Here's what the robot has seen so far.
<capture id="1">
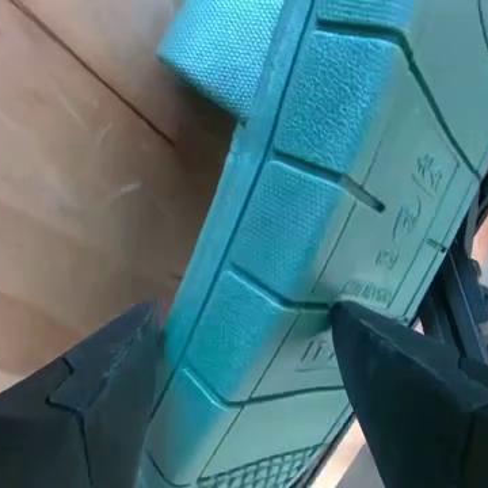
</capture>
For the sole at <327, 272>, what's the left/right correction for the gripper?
Best guess: 1.3 cm to the right.

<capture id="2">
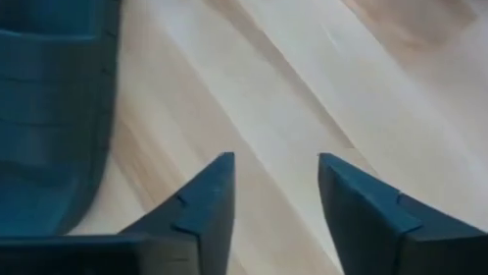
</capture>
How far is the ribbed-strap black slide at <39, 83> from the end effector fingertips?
Distance is 12.7 cm.

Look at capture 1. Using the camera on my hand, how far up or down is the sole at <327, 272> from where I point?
Move 1.6 cm up.

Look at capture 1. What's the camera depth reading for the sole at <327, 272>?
9.6 cm.

